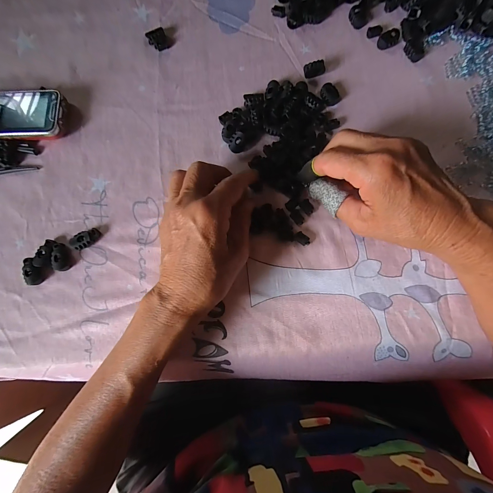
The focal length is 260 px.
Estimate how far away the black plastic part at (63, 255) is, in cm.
26.2
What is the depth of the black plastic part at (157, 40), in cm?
29.8
